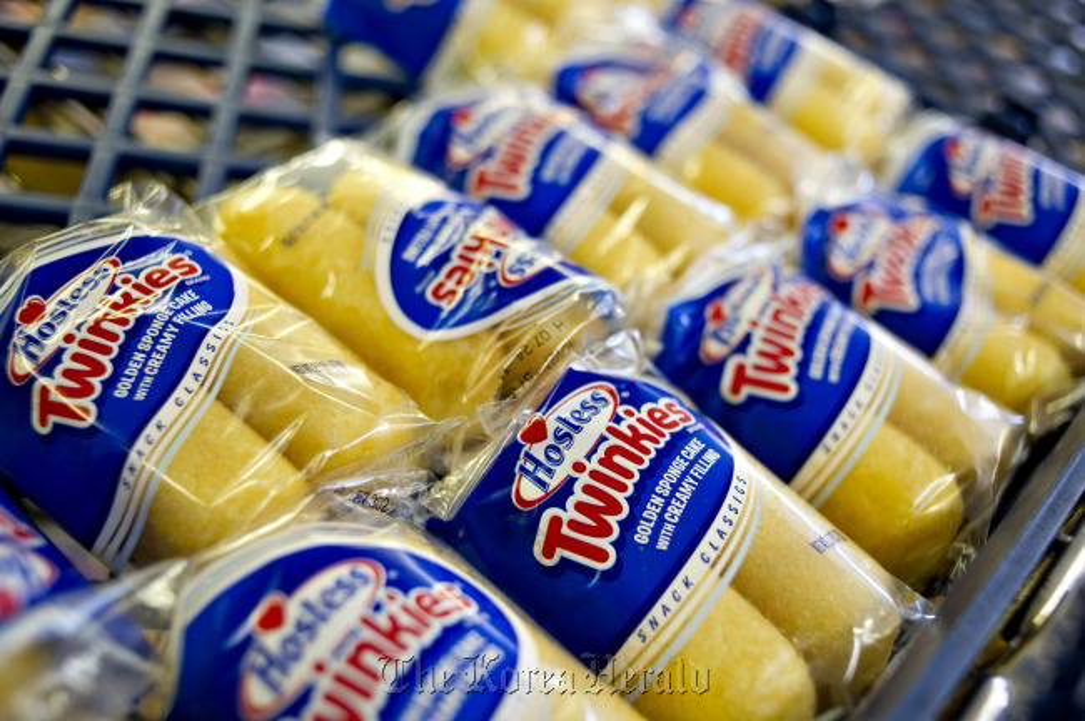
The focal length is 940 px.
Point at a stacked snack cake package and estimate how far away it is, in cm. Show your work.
Position in the image: (413, 274)
Edge pixels: (229, 194), (586, 341)
Apparent size = √((586 − 229)² + (341 − 194)²) = 386 px
Real size ≈ 10.5 cm
Distance = focal length × real size / apparent size = 940 × 10.5 / 386 = 25.6 cm
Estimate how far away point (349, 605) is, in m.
0.19
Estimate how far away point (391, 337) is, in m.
0.25
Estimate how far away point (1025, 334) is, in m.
0.29
